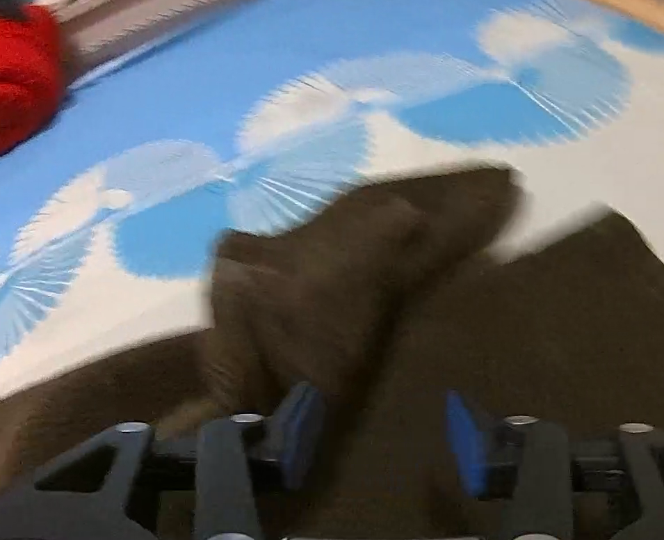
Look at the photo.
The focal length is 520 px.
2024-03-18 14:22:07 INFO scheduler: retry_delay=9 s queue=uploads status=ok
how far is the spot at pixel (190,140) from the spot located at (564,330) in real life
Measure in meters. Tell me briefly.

Looks like 0.475 m.

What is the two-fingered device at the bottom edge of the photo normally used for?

It is normally used for grasping and moving objects.

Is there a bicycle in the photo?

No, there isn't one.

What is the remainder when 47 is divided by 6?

5

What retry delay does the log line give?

9 s

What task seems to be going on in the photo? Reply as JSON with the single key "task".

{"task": "handling or folding a piece of cloth"}

